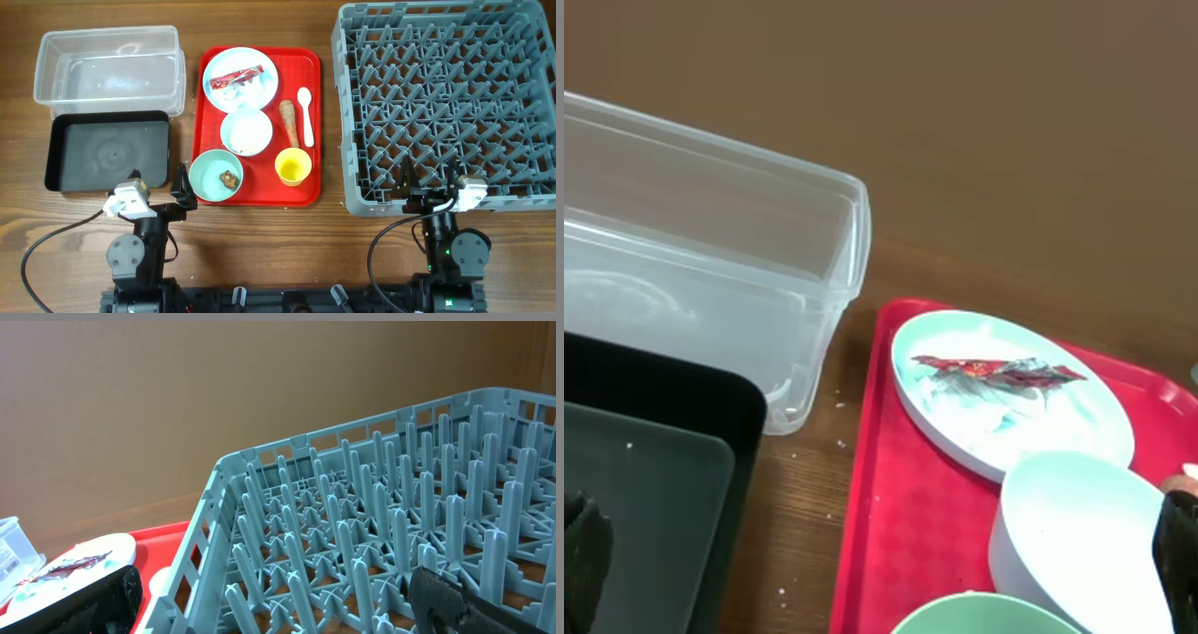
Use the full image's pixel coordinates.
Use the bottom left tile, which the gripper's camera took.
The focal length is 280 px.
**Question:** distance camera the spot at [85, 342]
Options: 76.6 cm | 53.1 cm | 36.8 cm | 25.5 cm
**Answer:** 53.1 cm

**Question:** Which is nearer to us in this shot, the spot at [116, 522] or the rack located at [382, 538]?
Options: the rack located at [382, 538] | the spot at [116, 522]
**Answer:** the rack located at [382, 538]

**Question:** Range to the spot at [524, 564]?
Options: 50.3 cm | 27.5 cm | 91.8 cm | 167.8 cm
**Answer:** 27.5 cm

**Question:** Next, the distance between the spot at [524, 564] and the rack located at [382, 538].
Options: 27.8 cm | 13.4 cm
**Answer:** 13.4 cm

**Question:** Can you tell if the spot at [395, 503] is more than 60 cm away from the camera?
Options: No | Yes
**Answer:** No

